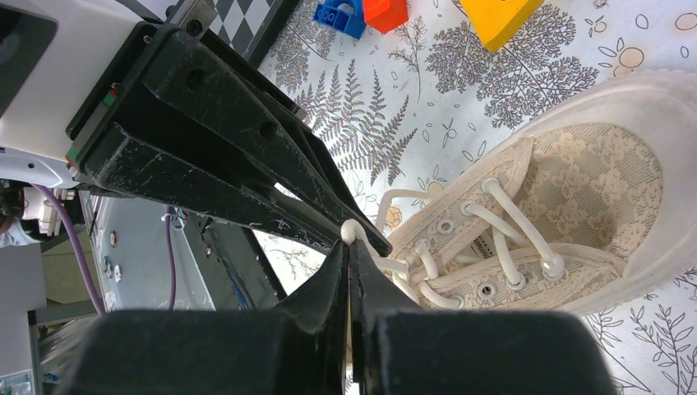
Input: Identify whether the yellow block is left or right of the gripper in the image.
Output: right
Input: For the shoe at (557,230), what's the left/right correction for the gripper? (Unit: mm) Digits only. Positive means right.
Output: 105
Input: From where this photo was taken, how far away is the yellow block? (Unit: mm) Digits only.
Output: 216
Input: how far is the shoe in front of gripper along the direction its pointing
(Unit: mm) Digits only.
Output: 22
